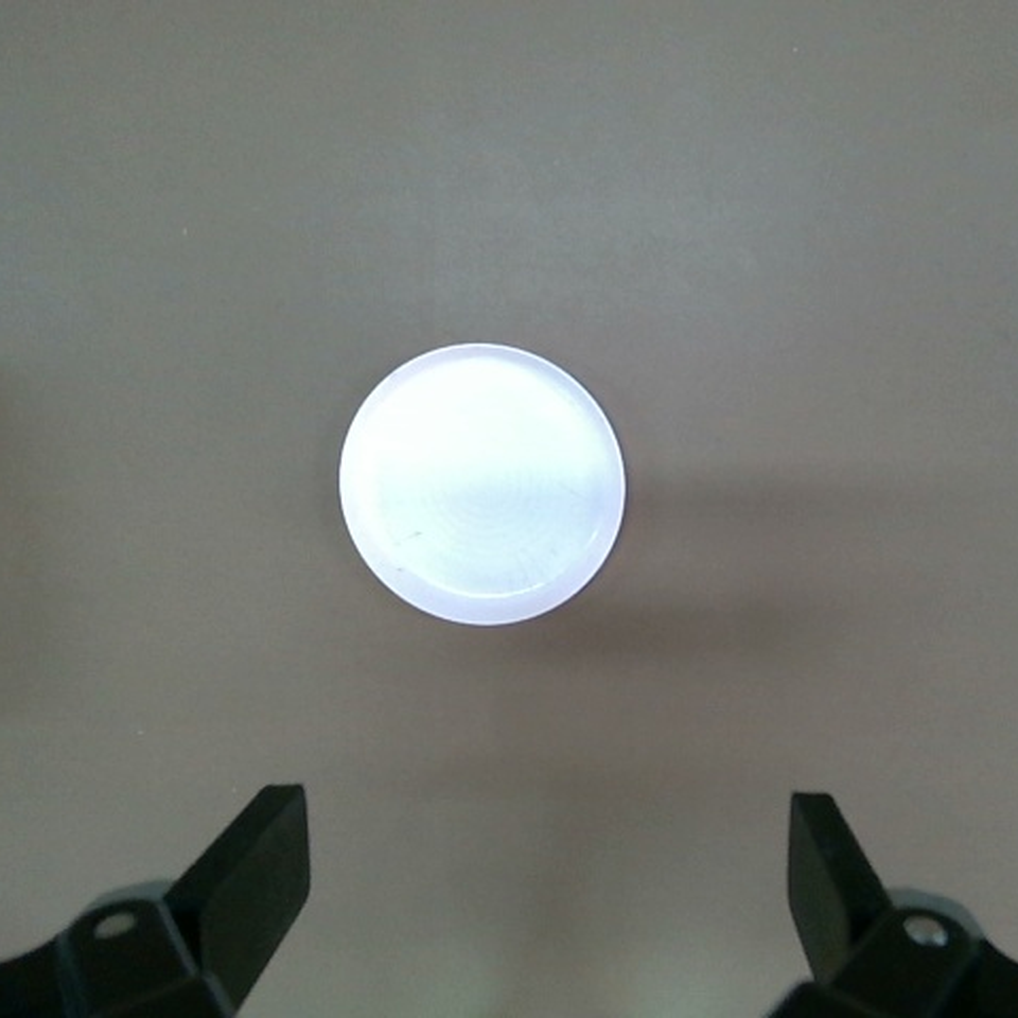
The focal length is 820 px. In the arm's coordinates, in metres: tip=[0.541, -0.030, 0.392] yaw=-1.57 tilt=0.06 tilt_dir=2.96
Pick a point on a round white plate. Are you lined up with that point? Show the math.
Round white plate: pixel (484, 484)
Where the gripper would land: (593, 503)
Error right in the picture ≈ -0.072 m
Error up in the picture ≈ 0.012 m
Picture right, in the arm's axes = (cos(yaw), sin(yaw)) = (cos(-1.57), sin(-1.57)) = (0.001, -1.000)
Picture up, in the arm's axes = (-sin(yaw), cos(yaw)) = (1.000, 0.001)
Move = error right · picture right + error up · picture up = -0.072 · (0.001, -1.000) + 0.012 · (1.000, 0.001) = (0.012, 0.072) m
Target = tip + move = (0.541, -0.030) + (0.012, 0.072) = (0.553, 0.042) m
Length of the move = √(0.012² + 0.072²) = 0.073 m
Lined up (within 0.02 m)? 0.073 ≥ 0.02, so no
